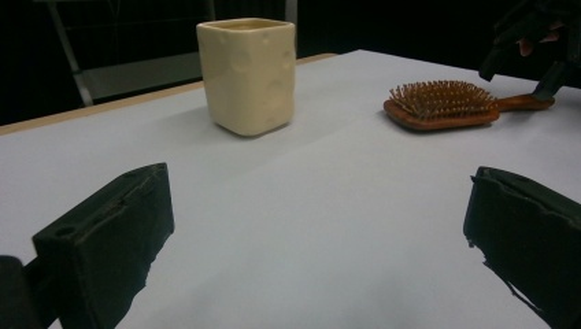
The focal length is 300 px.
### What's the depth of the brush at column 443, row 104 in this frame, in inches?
Approx. 13.7 inches

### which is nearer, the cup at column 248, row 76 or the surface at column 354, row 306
The surface at column 354, row 306

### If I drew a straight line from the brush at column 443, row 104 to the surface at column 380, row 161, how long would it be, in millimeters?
Approx. 125 millimeters

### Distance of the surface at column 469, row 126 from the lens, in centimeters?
Approx. 35.8 centimeters

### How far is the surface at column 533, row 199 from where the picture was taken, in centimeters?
Approx. 7.1 centimeters

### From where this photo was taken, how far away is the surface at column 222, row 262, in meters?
Approx. 0.189 meters

